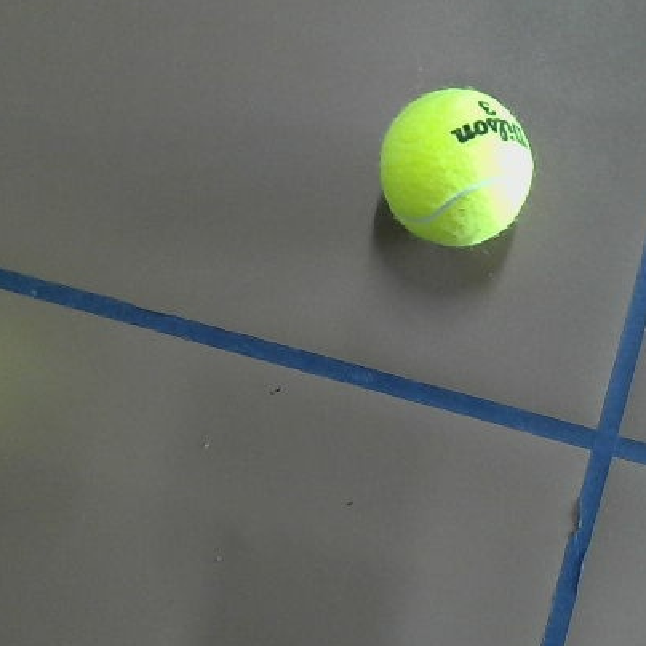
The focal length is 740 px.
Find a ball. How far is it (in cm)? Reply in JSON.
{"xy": [456, 157], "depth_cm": 30.2}
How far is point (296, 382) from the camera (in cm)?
36.0
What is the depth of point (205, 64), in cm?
37.5
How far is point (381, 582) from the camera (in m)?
0.35
